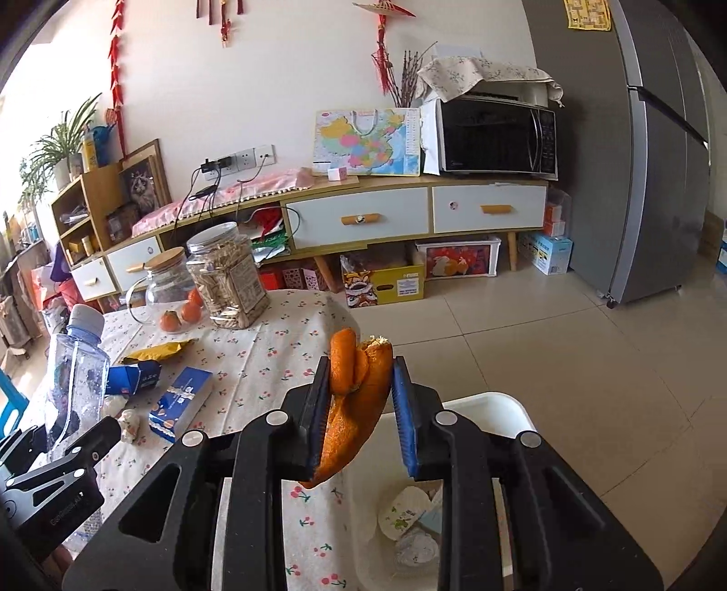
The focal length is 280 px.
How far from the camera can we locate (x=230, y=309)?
15.72 inches

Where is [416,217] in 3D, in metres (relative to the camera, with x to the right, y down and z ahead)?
(0.180, -0.269, 0.916)

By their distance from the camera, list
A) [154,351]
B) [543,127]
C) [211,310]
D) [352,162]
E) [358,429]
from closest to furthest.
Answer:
[358,429] < [154,351] < [211,310] < [543,127] < [352,162]

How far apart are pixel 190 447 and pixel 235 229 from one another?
0.375 meters

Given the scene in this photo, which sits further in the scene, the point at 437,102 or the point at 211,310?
the point at 437,102

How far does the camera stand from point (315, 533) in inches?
6.39

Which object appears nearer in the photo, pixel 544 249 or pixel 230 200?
pixel 230 200

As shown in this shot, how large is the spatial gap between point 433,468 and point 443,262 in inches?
41.23

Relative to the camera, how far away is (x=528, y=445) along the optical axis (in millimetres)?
60

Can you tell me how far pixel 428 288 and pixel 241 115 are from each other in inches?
41.80

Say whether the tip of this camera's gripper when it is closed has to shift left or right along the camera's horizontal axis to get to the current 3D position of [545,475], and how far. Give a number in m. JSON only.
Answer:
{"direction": "right", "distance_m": 0.046}

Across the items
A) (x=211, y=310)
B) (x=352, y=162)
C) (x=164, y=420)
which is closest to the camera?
(x=164, y=420)

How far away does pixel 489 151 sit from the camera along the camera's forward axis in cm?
75.7

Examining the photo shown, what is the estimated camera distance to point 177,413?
25.0cm

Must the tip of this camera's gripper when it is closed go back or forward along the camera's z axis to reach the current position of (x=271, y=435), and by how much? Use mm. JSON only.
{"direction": "back", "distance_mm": 63}

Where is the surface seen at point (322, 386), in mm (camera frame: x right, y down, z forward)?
(-15, 32, 95)

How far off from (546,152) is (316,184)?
2.761 feet

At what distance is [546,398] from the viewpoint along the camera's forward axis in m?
0.553

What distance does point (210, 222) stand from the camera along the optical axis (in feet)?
3.157

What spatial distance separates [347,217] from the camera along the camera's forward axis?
2.969 feet

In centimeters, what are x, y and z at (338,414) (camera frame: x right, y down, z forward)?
(-1.1, 4.9, 10.9)

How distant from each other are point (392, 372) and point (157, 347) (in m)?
0.392

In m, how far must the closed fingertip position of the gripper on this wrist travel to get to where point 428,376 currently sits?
0.609

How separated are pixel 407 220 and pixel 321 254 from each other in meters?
0.318

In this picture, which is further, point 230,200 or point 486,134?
point 230,200

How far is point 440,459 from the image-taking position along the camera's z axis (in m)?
0.062

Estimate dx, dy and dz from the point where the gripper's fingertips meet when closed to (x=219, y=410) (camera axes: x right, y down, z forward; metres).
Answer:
(-0.169, 0.095, 0.146)
